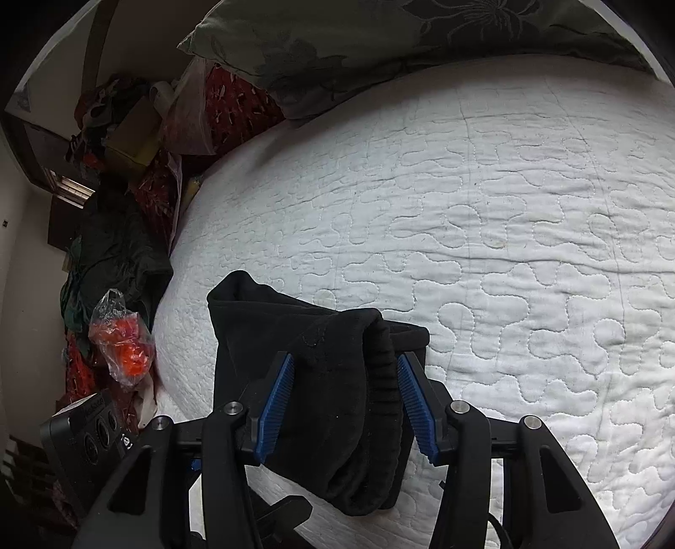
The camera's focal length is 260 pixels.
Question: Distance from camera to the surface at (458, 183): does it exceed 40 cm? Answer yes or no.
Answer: No

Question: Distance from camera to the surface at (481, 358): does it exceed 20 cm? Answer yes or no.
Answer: No

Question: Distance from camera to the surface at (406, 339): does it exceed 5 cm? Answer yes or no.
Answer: Yes

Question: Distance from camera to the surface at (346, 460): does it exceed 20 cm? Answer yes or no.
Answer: No

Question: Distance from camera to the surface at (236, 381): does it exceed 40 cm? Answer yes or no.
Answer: No

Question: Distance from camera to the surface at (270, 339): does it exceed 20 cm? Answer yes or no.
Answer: No

